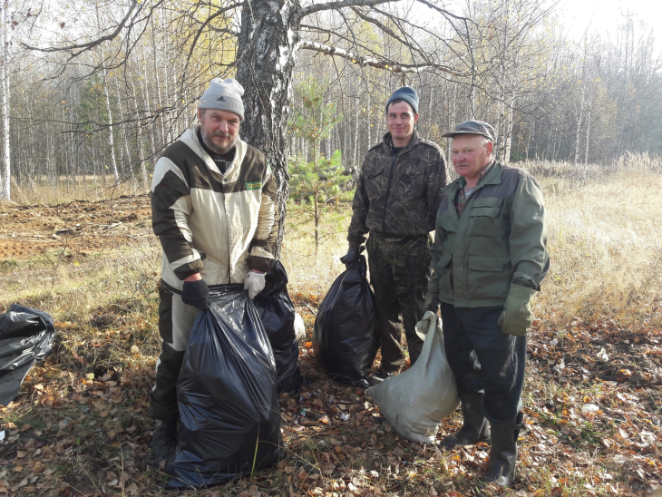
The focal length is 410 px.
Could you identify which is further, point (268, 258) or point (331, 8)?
point (331, 8)

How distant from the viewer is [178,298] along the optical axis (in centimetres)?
237

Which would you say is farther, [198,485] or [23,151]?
[23,151]

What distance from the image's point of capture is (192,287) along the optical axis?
7.26 ft

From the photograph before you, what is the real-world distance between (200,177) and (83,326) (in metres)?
2.24

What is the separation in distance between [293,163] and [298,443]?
16.6 feet

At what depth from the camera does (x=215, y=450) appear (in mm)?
2148

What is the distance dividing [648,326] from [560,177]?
14.6 m

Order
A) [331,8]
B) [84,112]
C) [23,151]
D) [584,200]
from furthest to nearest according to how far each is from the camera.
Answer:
[23,151] > [84,112] > [584,200] > [331,8]

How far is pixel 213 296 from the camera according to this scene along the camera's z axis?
7.76 ft

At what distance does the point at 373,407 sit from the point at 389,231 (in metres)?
1.32

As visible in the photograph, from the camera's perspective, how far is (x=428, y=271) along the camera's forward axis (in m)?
3.07

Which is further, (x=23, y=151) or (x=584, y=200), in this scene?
(x=23, y=151)

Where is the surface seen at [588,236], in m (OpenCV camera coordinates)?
(4.18, -0.20, 6.63)

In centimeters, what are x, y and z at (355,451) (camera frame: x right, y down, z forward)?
(15, 124, 250)

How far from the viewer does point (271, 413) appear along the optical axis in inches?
88.0

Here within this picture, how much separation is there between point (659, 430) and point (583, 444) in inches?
21.8

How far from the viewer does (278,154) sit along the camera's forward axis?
3.55m

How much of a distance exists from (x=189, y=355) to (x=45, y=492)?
102 centimetres

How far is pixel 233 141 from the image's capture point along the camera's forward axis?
92.1 inches

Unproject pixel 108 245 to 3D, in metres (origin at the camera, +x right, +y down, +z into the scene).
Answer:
(-4.70, -0.07, 8.64)

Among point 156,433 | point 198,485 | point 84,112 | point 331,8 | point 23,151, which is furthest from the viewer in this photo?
point 23,151

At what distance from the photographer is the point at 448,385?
8.45ft
